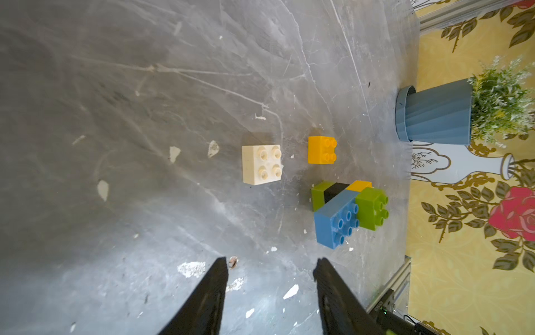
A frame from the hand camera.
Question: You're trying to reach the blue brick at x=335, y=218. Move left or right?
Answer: right

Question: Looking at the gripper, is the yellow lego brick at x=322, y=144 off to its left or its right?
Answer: right

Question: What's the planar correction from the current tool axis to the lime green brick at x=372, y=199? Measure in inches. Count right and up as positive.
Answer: [+4.1, -1.1]

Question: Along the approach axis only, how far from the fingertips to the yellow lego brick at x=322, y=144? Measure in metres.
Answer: 0.146

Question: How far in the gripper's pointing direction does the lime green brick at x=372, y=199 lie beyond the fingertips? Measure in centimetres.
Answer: 9.1

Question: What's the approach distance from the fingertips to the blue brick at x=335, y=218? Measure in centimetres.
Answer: 7.3

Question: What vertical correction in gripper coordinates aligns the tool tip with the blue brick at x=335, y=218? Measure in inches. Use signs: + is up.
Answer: -1.3

